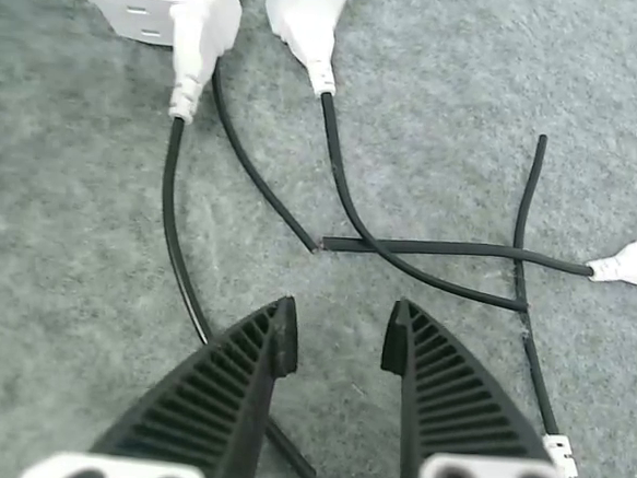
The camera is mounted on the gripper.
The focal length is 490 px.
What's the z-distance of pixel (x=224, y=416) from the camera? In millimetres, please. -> The scene depth at pixel (x=224, y=416) is 90 millimetres.
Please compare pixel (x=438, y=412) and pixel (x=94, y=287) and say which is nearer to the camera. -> For pixel (x=438, y=412) versus pixel (x=94, y=287), closer to the camera is pixel (x=438, y=412).
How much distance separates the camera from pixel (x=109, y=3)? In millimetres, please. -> Pixel (x=109, y=3) has a depth from the camera of 174 millimetres.
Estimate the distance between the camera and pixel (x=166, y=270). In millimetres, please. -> The range from the camera to pixel (x=166, y=270) is 166 millimetres.
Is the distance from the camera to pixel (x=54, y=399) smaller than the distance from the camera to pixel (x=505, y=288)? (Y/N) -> Y
